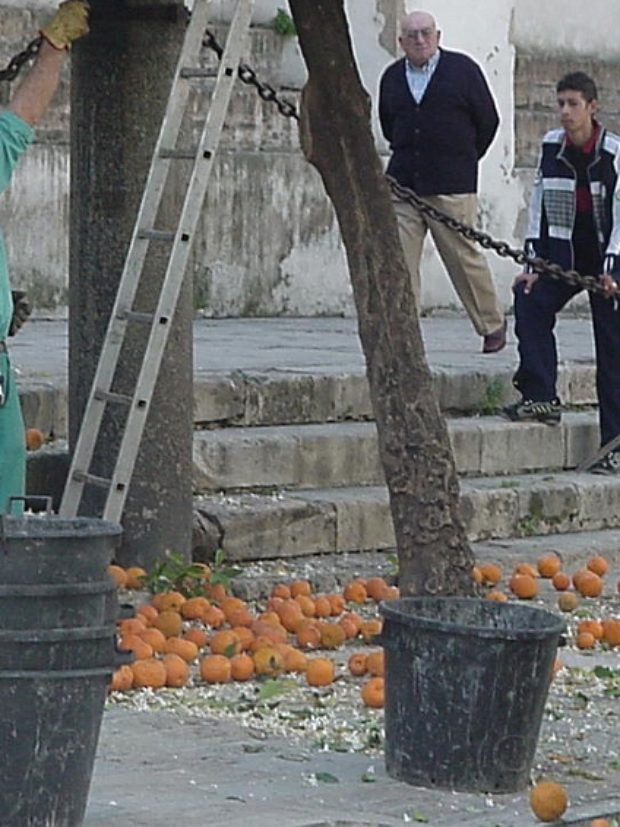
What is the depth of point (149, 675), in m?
14.414
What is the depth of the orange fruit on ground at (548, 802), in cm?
1154.7
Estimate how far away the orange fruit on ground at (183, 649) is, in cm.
1498.4
